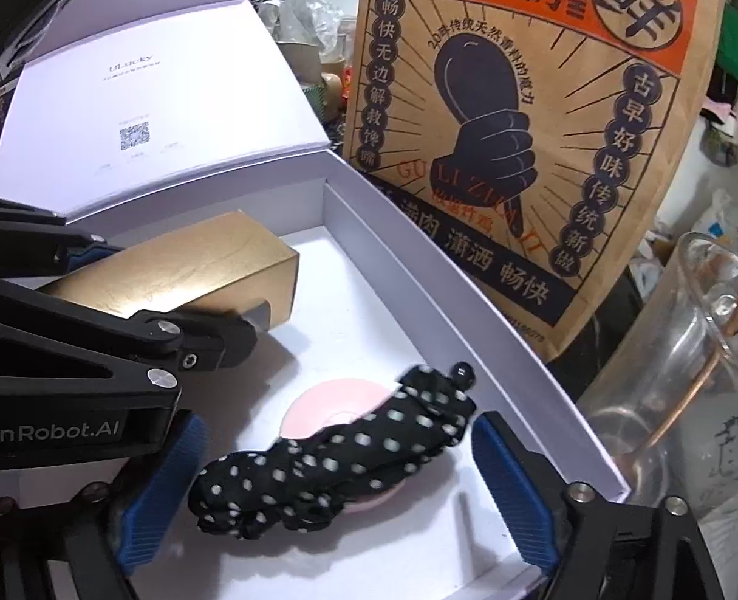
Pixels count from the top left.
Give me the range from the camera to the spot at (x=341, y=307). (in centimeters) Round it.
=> I'd say 19cm.
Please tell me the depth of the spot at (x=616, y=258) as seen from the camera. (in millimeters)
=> Somewhere near 129mm.
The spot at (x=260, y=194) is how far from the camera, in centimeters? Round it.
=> Roughly 20cm.
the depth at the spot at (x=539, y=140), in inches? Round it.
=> It's roughly 5in from the lens.
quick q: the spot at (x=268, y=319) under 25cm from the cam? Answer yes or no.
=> Yes
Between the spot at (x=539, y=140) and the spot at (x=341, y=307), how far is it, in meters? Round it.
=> My estimate is 0.12m.
